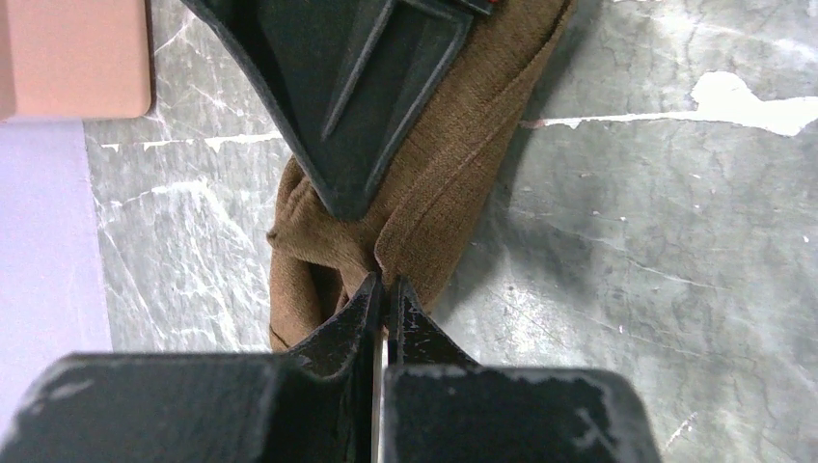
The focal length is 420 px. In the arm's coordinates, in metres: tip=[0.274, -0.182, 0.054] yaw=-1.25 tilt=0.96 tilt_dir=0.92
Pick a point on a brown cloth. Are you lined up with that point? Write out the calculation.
Brown cloth: at (407, 240)
Where the gripper would land, going straight down: (429, 271)
Error right in the image ≈ 0.001 m
Error up in the image ≈ 0.015 m
Image right, in the arm's axes = (cos(yaw), sin(yaw)) = (cos(-1.25), sin(-1.25)) = (0.315, -0.949)
Image up, in the arm's axes = (-sin(yaw), cos(yaw)) = (0.949, 0.315)
Move = error right × image right + error up × image up = 0.001 × (0.315, -0.949) + 0.015 × (0.949, 0.315) = (0.015, 0.004) m
Goal = tip + move = (0.274, -0.182) + (0.015, 0.004) = (0.289, -0.178) m
Distance to move = √(0.015² + 0.004²) = 0.016 m
Lined up (within 0.02 m)? 0.016 < 0.02, so yes
